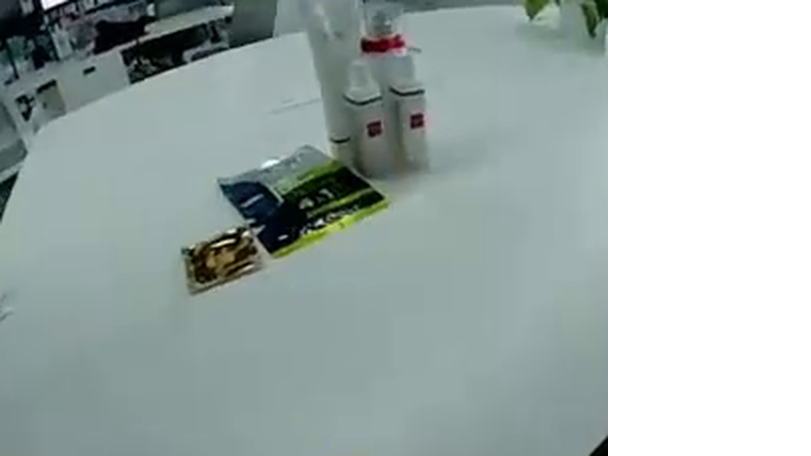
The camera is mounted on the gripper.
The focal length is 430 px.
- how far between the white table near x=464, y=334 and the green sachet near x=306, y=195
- 0.20 m
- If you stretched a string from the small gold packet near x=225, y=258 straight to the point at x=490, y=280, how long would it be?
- 0.21 m
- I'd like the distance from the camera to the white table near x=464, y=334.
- 0.25 m
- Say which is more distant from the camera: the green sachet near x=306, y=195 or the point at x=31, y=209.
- the point at x=31, y=209
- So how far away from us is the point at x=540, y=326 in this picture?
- 0.24 m
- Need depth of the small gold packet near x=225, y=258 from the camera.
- 0.35 m
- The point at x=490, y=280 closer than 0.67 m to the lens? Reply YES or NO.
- YES
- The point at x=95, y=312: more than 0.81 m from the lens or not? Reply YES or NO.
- NO
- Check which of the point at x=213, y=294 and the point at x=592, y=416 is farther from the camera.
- the point at x=213, y=294
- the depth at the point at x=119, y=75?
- 2.09 m
